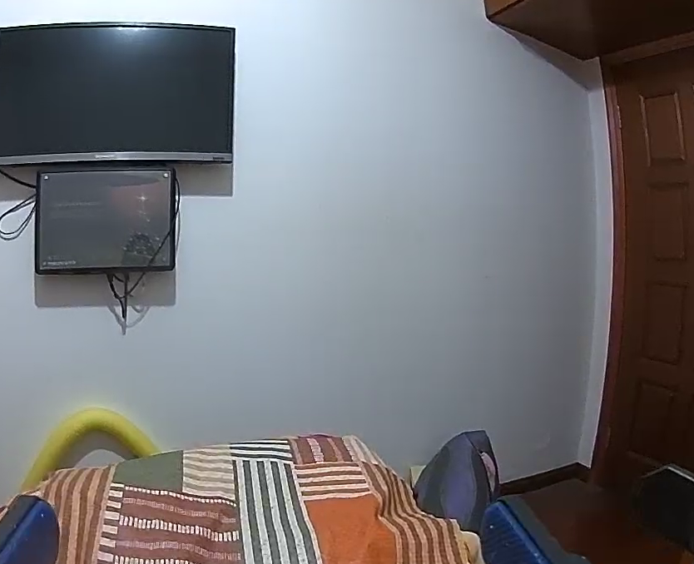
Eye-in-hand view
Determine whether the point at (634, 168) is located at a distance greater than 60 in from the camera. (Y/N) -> Y
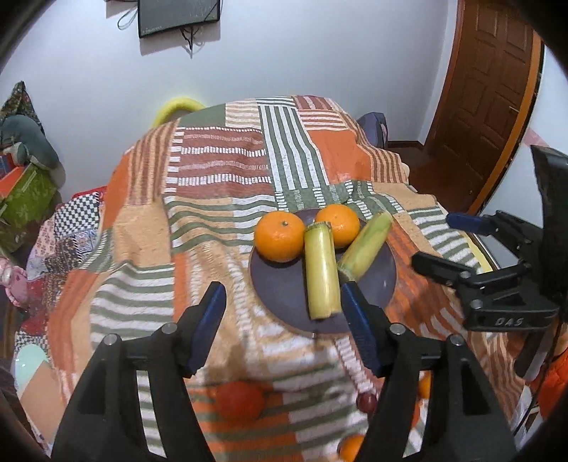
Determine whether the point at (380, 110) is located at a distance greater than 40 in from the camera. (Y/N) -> Y
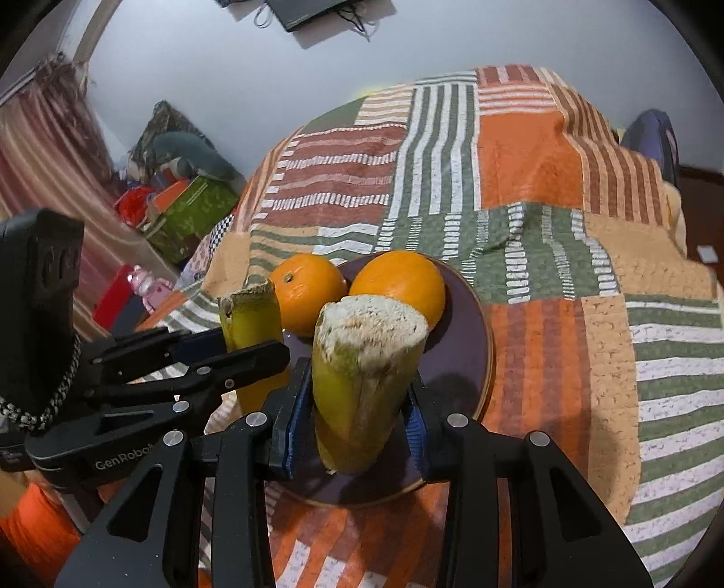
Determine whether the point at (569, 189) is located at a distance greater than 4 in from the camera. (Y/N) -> Y
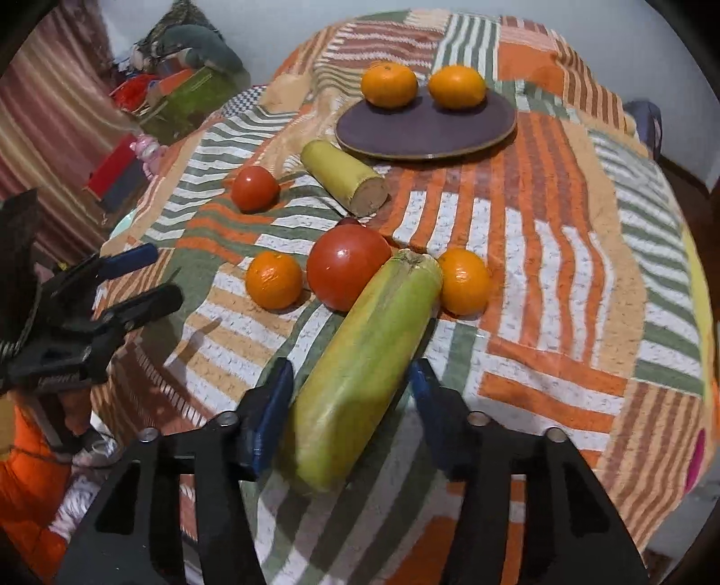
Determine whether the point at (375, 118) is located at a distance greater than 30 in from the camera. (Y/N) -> N
